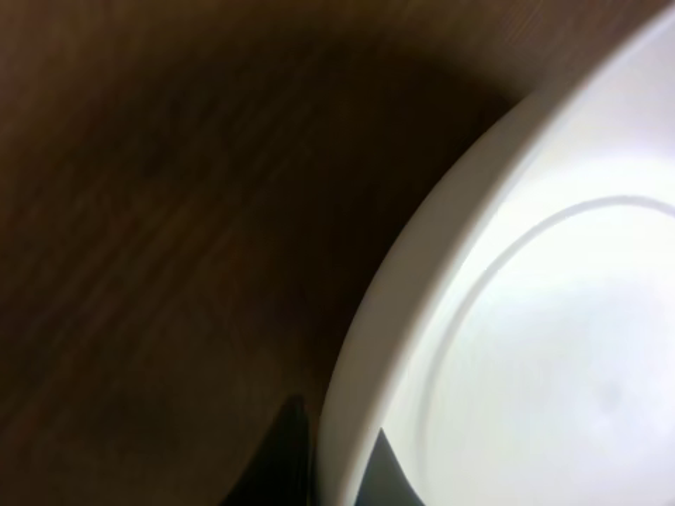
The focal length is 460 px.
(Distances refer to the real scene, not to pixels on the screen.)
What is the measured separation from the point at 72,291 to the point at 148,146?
1.53 inches

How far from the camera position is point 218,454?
0.120 meters

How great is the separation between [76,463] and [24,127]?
0.265 ft

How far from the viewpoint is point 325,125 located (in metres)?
0.121

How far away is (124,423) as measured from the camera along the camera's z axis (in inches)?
4.38

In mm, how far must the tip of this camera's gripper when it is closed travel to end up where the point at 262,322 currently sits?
34

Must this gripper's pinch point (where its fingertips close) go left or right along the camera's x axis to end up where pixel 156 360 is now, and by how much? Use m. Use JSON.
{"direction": "left", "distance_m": 0.040}

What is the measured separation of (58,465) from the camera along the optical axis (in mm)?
107

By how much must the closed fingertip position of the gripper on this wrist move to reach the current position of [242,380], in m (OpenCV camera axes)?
(-0.020, -0.001, 0.026)

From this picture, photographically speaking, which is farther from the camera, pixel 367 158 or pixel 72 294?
pixel 367 158

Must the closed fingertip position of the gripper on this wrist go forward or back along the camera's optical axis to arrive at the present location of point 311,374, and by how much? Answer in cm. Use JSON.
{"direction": "forward", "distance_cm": 3.2}

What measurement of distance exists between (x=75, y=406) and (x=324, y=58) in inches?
4.23

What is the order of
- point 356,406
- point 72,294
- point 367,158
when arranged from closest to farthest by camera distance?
1. point 356,406
2. point 72,294
3. point 367,158

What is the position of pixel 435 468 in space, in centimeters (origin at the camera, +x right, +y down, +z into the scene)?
(2.5, 5.5, 11.8)

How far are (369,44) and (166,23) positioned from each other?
5.2 centimetres

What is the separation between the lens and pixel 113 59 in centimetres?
10.2

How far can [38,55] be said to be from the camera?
0.318 feet

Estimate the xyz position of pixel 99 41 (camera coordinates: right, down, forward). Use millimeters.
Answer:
(-55, -48, 101)

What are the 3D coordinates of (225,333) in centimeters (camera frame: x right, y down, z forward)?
(-2.9, 2.1, 11.8)

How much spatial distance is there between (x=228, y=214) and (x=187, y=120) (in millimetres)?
25

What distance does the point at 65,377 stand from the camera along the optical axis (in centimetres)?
10.5

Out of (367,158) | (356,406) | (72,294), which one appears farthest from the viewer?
(367,158)

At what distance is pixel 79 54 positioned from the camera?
0.100 meters

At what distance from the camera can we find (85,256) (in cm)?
10.4

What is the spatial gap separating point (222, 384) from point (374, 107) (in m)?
0.085

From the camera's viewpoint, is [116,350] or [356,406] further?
[116,350]
